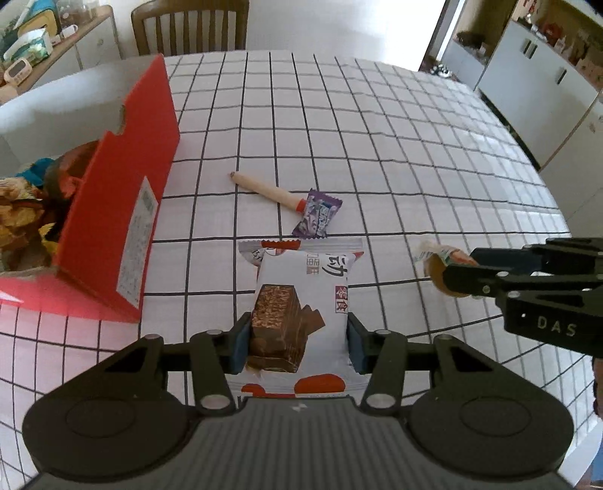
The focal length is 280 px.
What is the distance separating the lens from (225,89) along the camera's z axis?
325 millimetres

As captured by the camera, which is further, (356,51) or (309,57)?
(356,51)

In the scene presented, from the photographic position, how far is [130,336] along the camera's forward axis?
17.8cm

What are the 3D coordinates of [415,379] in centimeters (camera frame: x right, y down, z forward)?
(8.9, 9.8, 18.7)

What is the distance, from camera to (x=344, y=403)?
6.0 cm

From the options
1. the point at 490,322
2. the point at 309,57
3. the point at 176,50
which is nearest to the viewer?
the point at 490,322

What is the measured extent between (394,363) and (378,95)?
0.40 metres

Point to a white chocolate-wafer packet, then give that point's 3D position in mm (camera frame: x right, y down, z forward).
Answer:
(302, 302), at (2, 25, 135)

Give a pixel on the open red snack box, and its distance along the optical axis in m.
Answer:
(124,211), 0.162 m

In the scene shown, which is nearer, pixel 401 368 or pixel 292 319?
pixel 401 368

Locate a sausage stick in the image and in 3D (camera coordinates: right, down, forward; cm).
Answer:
(264,189), at (-3.0, -5.4, 24.2)

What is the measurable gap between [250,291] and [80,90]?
0.27 metres

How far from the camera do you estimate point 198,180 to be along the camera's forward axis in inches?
9.82

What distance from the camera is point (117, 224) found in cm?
15.2

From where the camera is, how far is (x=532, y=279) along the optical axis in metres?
0.10

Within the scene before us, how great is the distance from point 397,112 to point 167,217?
32.4 centimetres

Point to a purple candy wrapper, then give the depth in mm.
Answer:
[317,219], 228 mm

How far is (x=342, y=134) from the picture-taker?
0.993 ft

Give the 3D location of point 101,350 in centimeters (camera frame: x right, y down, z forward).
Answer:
(-15.1, 7.6, 16.8)

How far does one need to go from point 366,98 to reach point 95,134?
1.159ft

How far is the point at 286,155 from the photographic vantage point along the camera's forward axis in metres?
0.28
